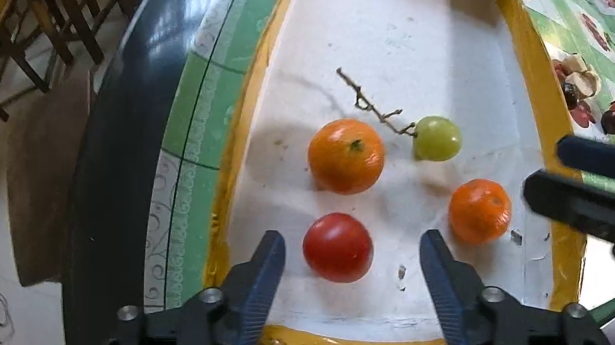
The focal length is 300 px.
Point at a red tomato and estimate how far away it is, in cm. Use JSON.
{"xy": [338, 245], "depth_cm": 11.6}
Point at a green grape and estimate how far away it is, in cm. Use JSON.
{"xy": [438, 137], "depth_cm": 15.8}
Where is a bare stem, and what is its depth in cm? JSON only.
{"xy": [362, 102], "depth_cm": 17.3}
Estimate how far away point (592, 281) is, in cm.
18.1
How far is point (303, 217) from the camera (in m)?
0.142
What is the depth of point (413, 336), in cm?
12.3
